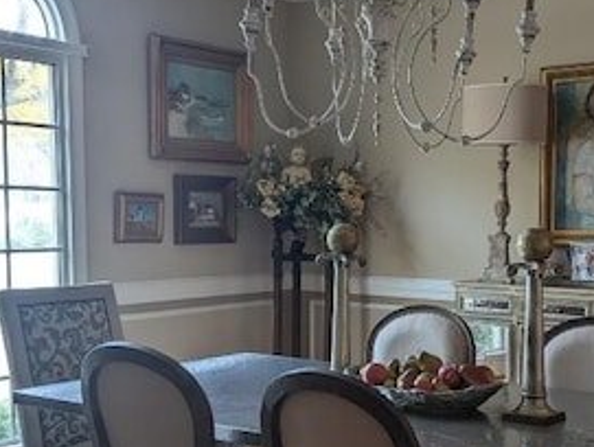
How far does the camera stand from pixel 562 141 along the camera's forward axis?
476 centimetres

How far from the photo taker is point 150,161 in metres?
5.14

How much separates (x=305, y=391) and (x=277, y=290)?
3.52 metres

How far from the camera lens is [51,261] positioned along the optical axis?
476 cm

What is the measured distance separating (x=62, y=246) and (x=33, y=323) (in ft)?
4.73

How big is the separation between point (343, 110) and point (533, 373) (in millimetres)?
3394

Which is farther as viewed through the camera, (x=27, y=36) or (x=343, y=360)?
(x=27, y=36)

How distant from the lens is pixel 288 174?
541 cm

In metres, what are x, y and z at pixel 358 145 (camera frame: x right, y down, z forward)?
(0.37, -0.45, 5.69)

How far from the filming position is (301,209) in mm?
5363

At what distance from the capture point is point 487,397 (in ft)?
8.25

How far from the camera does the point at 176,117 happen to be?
5252 millimetres

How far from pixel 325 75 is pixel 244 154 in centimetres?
72

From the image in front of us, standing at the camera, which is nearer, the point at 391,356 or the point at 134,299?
the point at 391,356

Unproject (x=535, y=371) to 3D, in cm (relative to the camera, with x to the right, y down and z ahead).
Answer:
(65, 40, 253)

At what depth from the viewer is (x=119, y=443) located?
99.9 inches

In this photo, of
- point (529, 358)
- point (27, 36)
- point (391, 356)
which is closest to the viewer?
point (529, 358)

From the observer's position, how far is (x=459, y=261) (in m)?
5.22

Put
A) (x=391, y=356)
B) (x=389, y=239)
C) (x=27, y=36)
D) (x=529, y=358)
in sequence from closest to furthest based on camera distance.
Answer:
(x=529, y=358) → (x=391, y=356) → (x=27, y=36) → (x=389, y=239)

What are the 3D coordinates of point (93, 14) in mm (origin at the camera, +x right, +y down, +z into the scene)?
(-968, -1000, 4884)

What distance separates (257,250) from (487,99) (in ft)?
5.78

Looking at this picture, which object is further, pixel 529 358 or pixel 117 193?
pixel 117 193

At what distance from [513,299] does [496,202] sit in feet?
2.21
